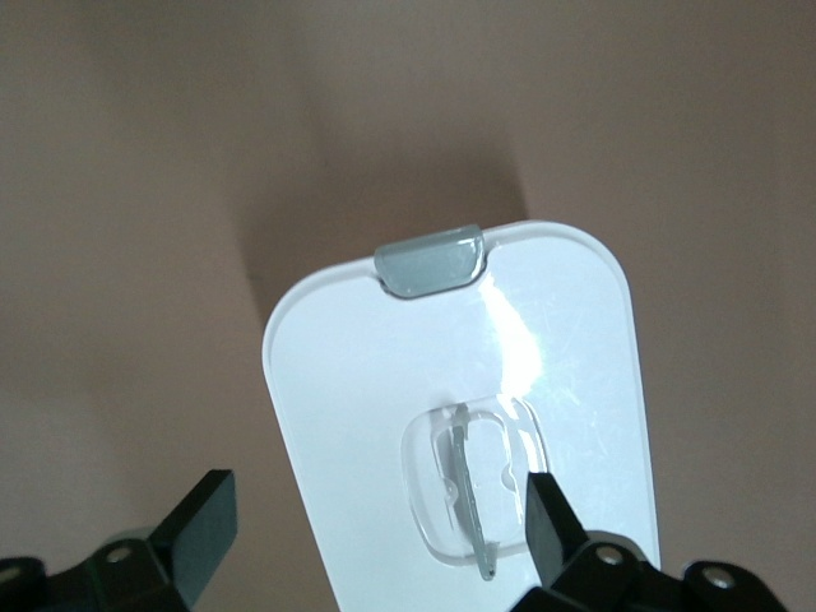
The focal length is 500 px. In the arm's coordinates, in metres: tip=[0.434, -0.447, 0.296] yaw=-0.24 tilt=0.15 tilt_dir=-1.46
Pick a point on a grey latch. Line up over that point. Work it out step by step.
Grey latch: pixel (429, 264)
Where the gripper would land: (383, 358)
Offset right in the image ≈ 0.029 m
Offset up in the image ≈ 0.059 m
Image right, in the arm's axes = (cos(yaw), sin(yaw)) = (cos(-0.24), sin(-0.24)) = (0.971, -0.238)
Image up, in the arm's axes = (-sin(yaw), cos(yaw)) = (0.238, 0.971)
Move = offset right · image right + offset up · image up = 0.029 · (0.971, -0.238) + 0.059 · (0.238, 0.971) = (0.042, 0.050) m
Goal = tip + move = (0.434, -0.447) + (0.042, 0.050) = (0.476, -0.397) m
Distance to move = √(0.042² + 0.050²) = 0.065 m
Already lined up (within 0.02 m)? 0.065 ≥ 0.02, so no
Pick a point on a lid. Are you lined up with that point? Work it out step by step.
Lid: pixel (457, 362)
Where the gripper would land: (383, 358)
Offset right in the image ≈ 0.046 m
Offset up in the image ≈ -0.004 m
Image right, in the arm's axes = (cos(yaw), sin(yaw)) = (cos(-0.24), sin(-0.24)) = (0.971, -0.238)
Image up, in the arm's axes = (-sin(yaw), cos(yaw)) = (0.238, 0.971)
Move = offset right · image right + offset up · image up = 0.046 · (0.971, -0.238) + (-0.004) · (0.238, 0.971) = (0.044, -0.015) m
Goal = tip + move = (0.434, -0.447) + (0.044, -0.015) = (0.478, -0.462) m
Distance to move = √(0.044² + (-0.015)²) = 0.046 m
Lined up (within 0.02 m)? 0.046 ≥ 0.02, so no
